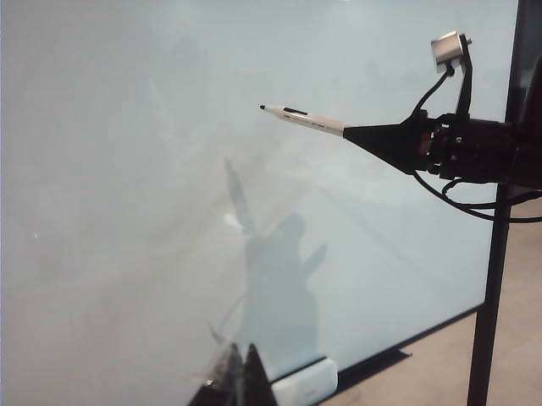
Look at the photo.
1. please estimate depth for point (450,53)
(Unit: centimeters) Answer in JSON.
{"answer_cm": 33.3}
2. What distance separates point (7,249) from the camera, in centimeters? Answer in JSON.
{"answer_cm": 41.0}
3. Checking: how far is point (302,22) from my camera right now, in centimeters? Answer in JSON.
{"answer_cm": 51.2}
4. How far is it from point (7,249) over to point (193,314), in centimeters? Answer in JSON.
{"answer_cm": 23.5}
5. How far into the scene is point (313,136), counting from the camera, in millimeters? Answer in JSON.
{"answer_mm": 563}
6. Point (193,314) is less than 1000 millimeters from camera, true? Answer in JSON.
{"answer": true}
